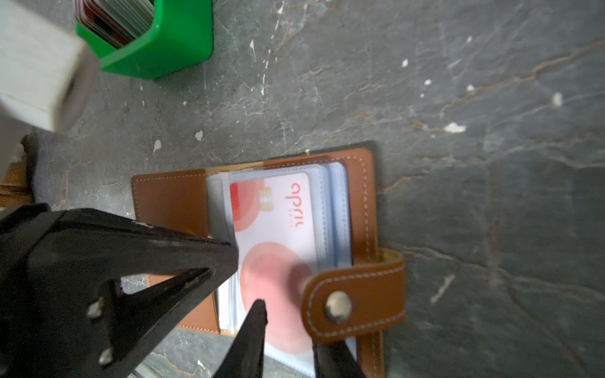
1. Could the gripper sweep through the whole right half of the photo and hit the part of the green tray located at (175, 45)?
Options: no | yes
no
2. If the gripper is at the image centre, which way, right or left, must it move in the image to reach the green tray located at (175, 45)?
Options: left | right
left
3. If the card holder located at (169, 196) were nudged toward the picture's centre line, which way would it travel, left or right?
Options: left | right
right
